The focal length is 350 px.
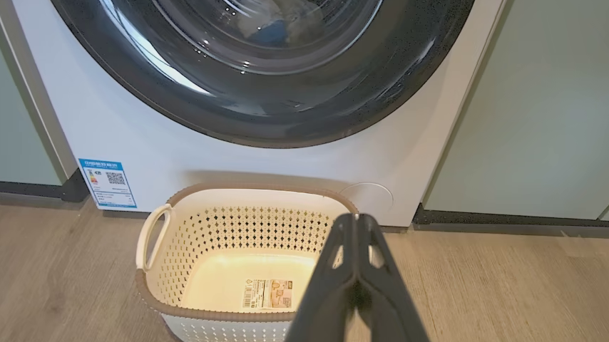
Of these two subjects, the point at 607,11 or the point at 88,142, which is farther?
the point at 88,142

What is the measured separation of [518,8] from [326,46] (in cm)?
25.0

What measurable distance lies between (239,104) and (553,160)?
0.537 m

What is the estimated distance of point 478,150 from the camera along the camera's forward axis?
0.557 m

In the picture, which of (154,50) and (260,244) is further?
(260,244)

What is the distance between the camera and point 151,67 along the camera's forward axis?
1.523 ft

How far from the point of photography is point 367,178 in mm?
603

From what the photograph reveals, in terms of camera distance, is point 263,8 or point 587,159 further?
point 587,159

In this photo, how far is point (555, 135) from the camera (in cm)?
53.0

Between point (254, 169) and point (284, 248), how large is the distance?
15.6 cm

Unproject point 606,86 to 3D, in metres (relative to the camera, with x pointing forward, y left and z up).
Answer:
(0.469, -0.461, 0.131)

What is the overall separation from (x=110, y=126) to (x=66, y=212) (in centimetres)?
26.3

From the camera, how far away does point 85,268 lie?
2.031 feet

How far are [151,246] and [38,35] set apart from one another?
31.3cm

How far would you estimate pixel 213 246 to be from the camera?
0.630 metres

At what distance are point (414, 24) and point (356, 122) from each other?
143mm

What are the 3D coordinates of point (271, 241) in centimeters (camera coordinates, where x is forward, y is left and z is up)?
(63.8, 5.7, -12.5)

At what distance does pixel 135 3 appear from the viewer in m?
0.435

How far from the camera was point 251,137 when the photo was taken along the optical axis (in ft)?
1.665

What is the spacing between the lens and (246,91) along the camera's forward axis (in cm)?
48.4

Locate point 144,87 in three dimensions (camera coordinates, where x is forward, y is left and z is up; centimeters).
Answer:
(47.5, 20.0, 10.5)
